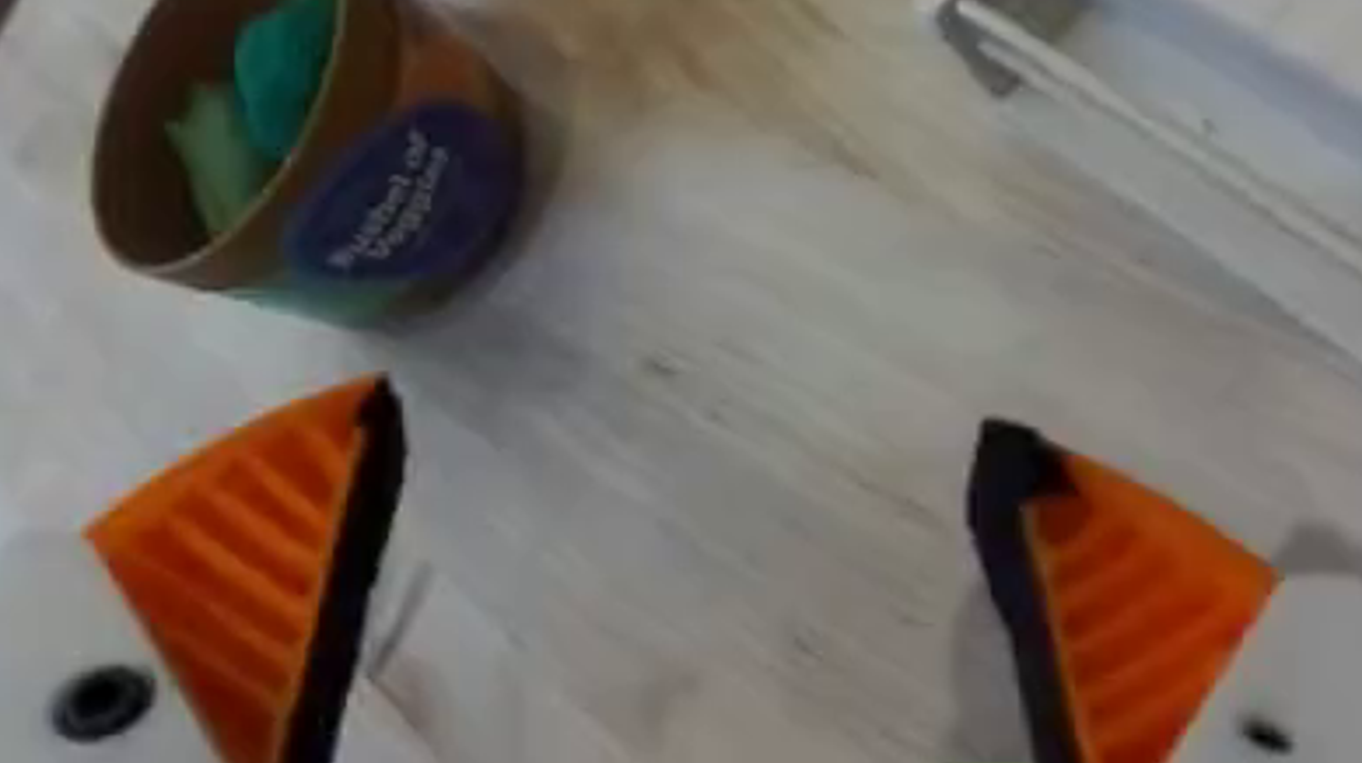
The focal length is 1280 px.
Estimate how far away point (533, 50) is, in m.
0.498
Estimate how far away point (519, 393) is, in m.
0.446
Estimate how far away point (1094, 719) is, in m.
0.169
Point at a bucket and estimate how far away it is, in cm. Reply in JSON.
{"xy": [379, 215], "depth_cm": 42.6}
